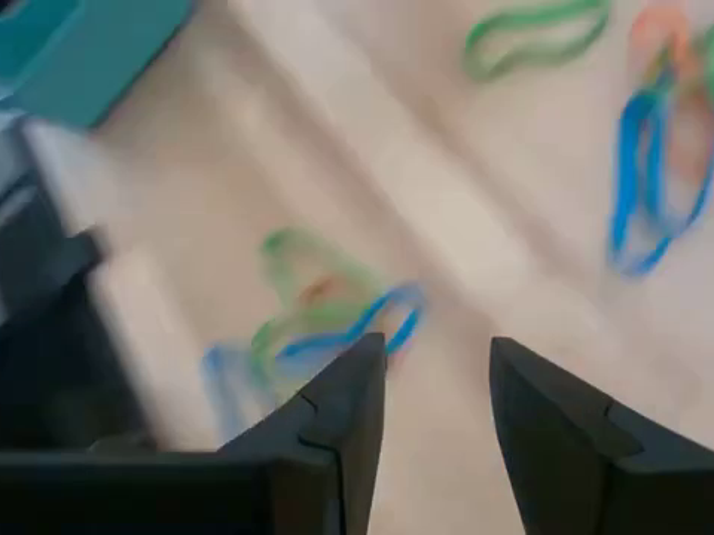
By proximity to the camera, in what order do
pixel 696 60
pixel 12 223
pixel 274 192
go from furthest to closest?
pixel 12 223 > pixel 274 192 > pixel 696 60

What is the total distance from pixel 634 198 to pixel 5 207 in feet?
1.398

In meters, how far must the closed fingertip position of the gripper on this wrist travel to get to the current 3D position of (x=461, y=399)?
0.118

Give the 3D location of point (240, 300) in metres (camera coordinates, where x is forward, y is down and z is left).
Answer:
(0.277, 0.019, 0.065)

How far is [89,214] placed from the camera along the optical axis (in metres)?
0.344

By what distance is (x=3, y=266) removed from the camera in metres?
0.368

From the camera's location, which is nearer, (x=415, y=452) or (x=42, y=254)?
(x=415, y=452)

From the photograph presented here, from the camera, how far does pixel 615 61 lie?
0.216 metres

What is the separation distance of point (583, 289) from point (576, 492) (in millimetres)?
156

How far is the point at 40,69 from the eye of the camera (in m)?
0.301

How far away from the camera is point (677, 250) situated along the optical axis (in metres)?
0.190

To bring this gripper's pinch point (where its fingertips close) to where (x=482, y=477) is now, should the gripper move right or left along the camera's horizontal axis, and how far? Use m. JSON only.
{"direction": "right", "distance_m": 0.035}

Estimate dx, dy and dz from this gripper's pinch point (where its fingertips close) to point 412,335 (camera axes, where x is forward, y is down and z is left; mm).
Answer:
(123, 14, -8)

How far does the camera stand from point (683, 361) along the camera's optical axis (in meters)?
0.181

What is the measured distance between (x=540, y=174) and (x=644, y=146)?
4.6cm

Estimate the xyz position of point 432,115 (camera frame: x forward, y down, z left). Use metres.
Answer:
(0.251, -0.080, -0.040)

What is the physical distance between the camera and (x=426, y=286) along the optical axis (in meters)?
0.233

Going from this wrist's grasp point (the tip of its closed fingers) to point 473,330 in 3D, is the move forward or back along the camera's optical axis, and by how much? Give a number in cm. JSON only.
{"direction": "forward", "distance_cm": 11.2}

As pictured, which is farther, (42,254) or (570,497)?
(42,254)

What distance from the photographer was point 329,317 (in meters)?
0.251

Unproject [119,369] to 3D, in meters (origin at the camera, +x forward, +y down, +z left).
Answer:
(0.303, 0.062, 0.143)

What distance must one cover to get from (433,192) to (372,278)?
2.11 inches

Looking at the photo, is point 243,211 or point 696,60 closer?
point 696,60

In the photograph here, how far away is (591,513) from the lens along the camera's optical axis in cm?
6.1

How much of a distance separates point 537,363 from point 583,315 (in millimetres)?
132

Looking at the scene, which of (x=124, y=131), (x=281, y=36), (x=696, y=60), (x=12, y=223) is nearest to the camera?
(x=696, y=60)

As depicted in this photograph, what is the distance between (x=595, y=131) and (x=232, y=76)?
0.223m
